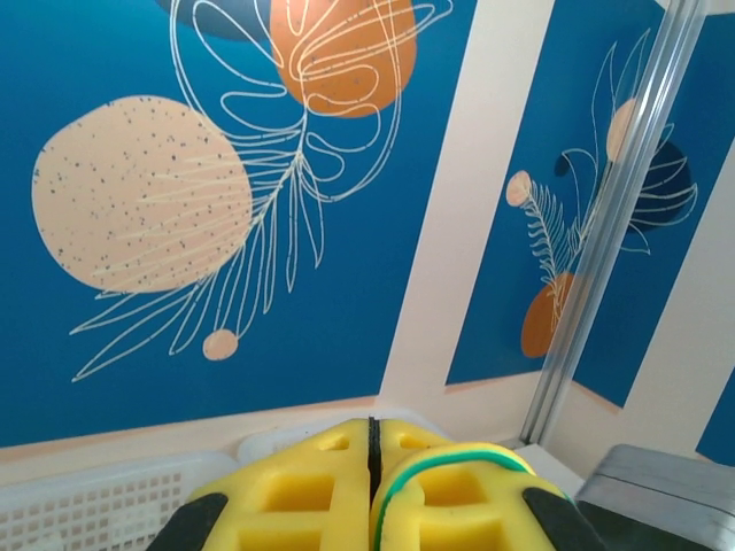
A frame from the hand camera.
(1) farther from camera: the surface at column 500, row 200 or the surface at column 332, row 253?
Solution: the surface at column 500, row 200
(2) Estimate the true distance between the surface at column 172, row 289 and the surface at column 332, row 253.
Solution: about 16.8cm
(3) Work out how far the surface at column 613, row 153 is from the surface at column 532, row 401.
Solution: about 46.1cm
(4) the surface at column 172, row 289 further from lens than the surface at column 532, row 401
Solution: no
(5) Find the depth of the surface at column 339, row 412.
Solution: about 58.6cm
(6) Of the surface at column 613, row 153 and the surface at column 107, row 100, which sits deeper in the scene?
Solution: the surface at column 613, row 153
